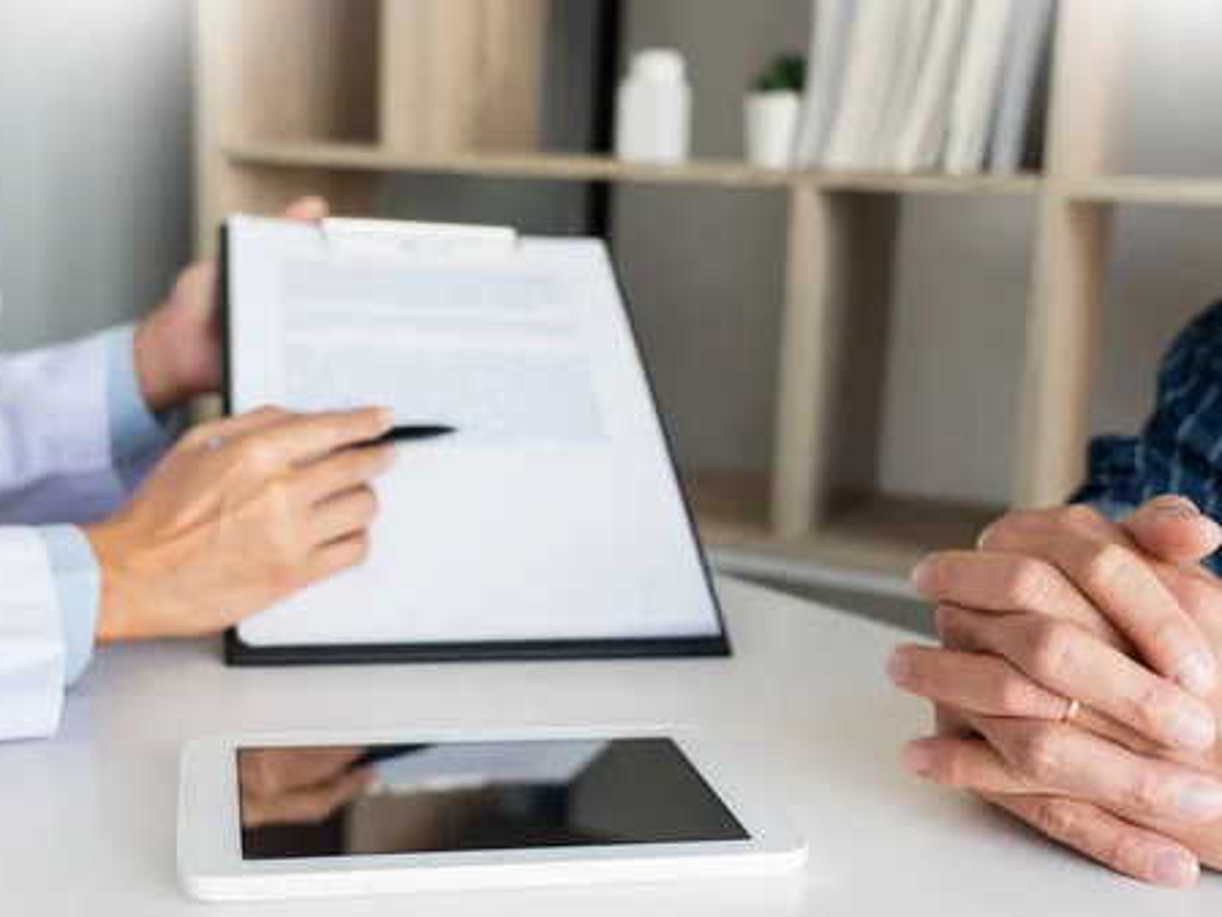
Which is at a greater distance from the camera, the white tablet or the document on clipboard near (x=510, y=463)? the document on clipboard
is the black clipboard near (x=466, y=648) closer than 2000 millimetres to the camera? yes
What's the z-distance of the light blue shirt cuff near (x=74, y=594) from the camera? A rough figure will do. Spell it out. one thousand ten millimetres
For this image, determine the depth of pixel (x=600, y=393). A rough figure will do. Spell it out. one thousand one hundred fifty-one millimetres
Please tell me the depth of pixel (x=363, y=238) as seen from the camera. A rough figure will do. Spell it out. one thousand one hundred eighty-four millimetres
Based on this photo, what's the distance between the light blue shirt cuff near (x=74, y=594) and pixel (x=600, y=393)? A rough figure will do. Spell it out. two hundred seventy-two millimetres
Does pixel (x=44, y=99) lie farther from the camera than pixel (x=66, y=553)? yes
